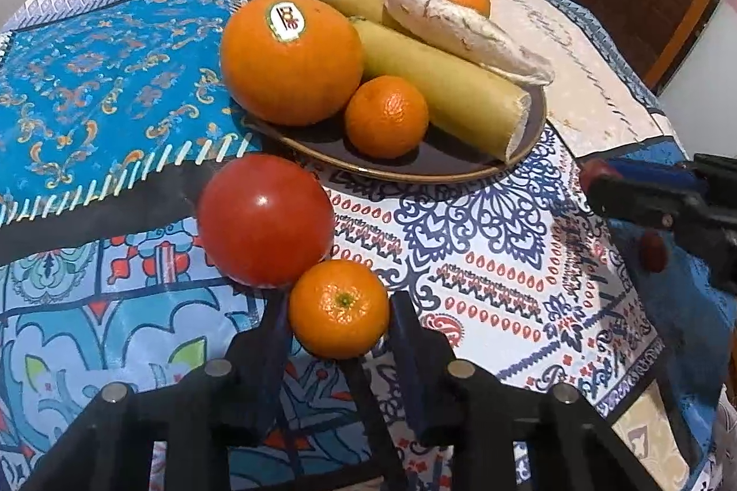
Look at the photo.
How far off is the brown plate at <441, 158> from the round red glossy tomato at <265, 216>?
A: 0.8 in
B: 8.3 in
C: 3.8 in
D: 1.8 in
C
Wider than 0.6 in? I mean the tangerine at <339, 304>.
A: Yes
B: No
A
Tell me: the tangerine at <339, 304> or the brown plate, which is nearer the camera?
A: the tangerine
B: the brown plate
A
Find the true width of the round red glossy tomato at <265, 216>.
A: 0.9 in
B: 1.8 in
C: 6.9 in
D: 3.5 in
B
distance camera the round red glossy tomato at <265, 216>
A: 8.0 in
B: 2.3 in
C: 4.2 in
C
